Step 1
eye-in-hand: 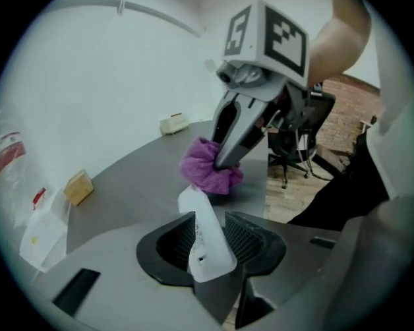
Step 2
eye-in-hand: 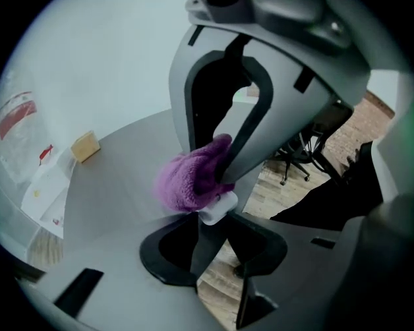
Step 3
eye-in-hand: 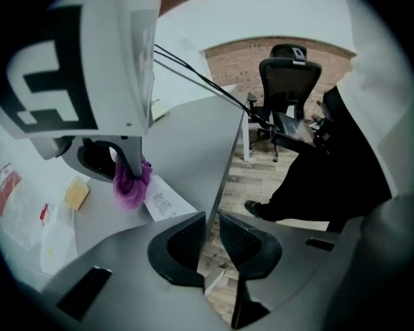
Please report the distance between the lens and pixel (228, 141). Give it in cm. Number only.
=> 22.3
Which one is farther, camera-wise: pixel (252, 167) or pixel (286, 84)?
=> pixel (252, 167)
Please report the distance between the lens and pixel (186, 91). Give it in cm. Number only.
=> 107.5
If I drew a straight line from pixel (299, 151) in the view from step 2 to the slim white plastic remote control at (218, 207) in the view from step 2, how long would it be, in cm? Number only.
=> 106.1
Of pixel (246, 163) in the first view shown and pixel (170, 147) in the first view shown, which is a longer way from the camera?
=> pixel (170, 147) in the first view shown
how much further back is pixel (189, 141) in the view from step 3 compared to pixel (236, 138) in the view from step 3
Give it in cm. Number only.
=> 4.2
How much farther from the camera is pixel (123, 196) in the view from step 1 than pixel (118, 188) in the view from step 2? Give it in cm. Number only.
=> 6.6
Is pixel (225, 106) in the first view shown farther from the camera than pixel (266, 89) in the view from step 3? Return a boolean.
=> false
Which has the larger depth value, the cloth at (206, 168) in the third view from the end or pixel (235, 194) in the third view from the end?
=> pixel (235, 194) in the third view from the end
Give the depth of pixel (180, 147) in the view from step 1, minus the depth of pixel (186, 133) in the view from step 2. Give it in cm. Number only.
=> 32.8
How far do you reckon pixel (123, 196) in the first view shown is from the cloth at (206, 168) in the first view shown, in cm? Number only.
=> 25.8
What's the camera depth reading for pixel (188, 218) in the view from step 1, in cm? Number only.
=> 8.3
